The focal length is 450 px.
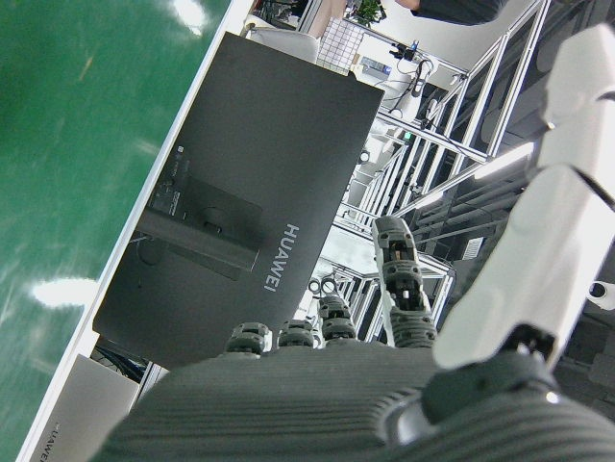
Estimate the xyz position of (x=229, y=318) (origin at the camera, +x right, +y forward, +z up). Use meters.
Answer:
(-0.120, 0.672, -0.126)

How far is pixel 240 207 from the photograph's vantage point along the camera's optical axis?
64.4cm

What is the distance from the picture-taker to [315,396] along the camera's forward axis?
3.22 inches

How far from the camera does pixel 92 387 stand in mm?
769

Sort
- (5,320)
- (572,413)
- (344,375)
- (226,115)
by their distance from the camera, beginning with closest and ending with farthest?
1. (572,413)
2. (344,375)
3. (5,320)
4. (226,115)

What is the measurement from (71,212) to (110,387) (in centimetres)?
68.1

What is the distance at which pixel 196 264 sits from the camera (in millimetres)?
670

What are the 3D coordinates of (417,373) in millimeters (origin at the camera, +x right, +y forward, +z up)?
(22, 89, -28)

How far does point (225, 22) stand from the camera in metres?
0.297

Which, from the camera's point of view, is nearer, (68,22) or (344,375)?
(344,375)

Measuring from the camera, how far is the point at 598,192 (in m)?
0.072

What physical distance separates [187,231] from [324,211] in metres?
0.187

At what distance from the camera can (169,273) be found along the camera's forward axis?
0.680m

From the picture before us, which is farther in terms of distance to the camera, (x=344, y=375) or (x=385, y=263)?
(x=385, y=263)

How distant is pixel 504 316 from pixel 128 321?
28.51 inches

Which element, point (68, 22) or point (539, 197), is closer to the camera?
point (539, 197)

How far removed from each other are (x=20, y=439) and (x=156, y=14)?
8.99 inches

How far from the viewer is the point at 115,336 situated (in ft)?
2.362

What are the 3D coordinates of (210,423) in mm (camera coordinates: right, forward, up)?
(-17, 78, -33)

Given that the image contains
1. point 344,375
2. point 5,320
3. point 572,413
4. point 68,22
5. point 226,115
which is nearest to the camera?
point 572,413

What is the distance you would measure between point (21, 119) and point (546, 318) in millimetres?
148

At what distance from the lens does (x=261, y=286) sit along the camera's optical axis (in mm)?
657

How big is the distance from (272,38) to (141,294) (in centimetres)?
142.1
